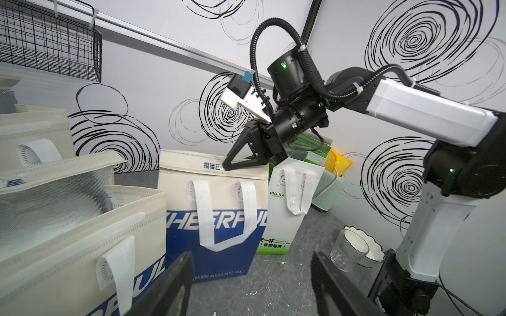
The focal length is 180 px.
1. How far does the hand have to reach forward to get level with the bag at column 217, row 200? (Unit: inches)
7.2
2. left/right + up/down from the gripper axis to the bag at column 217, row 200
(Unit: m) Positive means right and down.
(-0.060, 0.110)
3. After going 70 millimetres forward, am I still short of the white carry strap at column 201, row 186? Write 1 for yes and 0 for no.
1
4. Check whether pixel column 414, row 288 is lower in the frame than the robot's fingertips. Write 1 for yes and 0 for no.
1
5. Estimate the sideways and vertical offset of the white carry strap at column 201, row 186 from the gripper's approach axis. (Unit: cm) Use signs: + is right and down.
(-8.1, 7.7)
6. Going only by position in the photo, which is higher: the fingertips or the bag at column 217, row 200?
the bag at column 217, row 200
